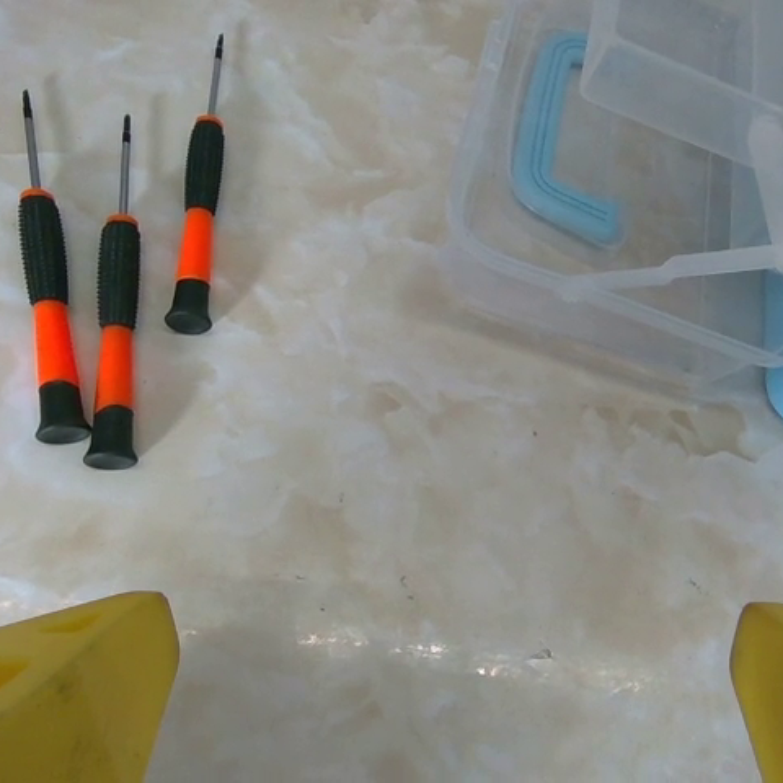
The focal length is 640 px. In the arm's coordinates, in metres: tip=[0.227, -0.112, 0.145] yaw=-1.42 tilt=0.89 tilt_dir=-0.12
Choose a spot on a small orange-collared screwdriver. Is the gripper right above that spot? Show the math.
Small orange-collared screwdriver: at (43, 245)
Spot straight below the gripper: (327, 647)
Error right in the image ≈ -0.110 m
Error up in the image ≈ 0.128 m
Image right, in the arm's axes = (cos(yaw), sin(yaw)) = (cos(-1.42), sin(-1.42)) = (0.150, -0.989)
Image up, in the arm's axes = (-sin(yaw), cos(yaw)) = (0.989, 0.150)
Move = error right × image right + error up × image up = -0.110 × (0.150, -0.989) + 0.128 × (0.989, 0.150) = (0.110, 0.128) m
Target = tip + move = (0.227, -0.112) + (0.110, 0.128) = (0.337, 0.016) m
Distance to move = √(0.110² + 0.128²) = 0.169 m
Lined up (within 0.02 m)? 0.169 ≥ 0.02, so no
